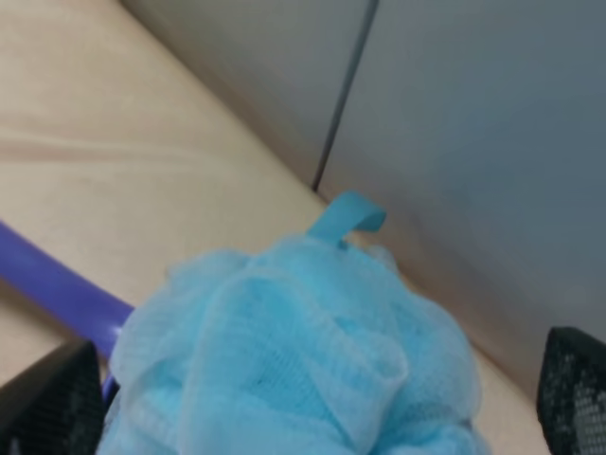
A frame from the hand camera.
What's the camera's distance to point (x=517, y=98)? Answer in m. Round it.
Roughly 0.22 meters
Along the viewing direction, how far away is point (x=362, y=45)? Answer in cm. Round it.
Roughly 26 centimeters
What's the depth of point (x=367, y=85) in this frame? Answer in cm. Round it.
Roughly 27 centimeters
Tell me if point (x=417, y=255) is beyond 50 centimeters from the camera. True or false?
False
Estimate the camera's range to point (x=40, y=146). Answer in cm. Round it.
Roughly 28 centimeters
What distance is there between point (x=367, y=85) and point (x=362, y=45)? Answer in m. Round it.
Roughly 0.02 meters
